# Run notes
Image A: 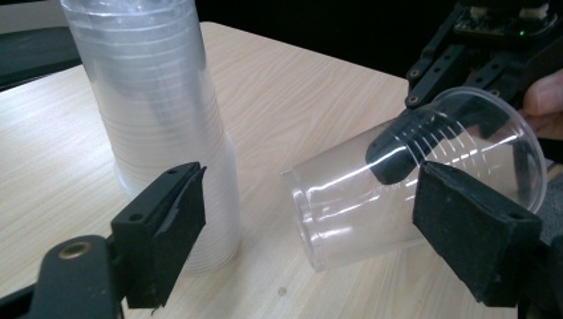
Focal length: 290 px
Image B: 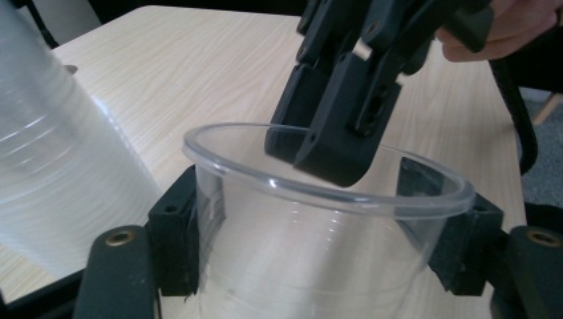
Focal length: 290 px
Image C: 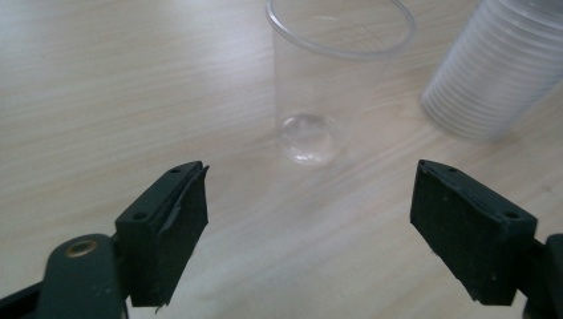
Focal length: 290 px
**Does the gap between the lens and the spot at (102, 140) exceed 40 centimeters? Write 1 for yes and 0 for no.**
0

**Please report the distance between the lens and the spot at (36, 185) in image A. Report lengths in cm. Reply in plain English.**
The z-distance from the camera to the spot at (36, 185) in image A is 27.0 centimeters.

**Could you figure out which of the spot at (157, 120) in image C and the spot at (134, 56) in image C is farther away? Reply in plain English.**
Depth comparison of the spot at (157, 120) in image C and the spot at (134, 56) in image C: the farther is the spot at (134, 56) in image C.

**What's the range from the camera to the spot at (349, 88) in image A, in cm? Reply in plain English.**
The camera is separated from the spot at (349, 88) in image A by 43.7 centimeters.

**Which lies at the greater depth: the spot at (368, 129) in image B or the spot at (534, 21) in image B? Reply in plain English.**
Comparing the spot at (368, 129) in image B with the spot at (534, 21) in image B, the object at greater depth is the spot at (534, 21) in image B.

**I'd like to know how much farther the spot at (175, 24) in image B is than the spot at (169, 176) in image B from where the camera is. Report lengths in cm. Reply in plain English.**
The offset in depth of the spot at (175, 24) in image B relative to the spot at (169, 176) in image B is 23.4 centimeters.

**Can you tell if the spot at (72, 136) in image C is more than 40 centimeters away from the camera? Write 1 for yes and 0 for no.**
0

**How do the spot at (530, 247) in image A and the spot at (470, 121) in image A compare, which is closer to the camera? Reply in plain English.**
Weighing the spot at (530, 247) in image A against the spot at (470, 121) in image A for camera distance, the nearer is the spot at (530, 247) in image A.

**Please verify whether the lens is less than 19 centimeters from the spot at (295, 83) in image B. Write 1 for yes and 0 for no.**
1

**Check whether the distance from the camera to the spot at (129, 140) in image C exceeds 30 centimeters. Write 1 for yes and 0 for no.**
0

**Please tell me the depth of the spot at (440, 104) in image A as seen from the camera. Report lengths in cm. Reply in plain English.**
The distance from the camera to the spot at (440, 104) in image A is 14.2 centimeters.

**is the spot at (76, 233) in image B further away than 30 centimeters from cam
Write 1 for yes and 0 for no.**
0

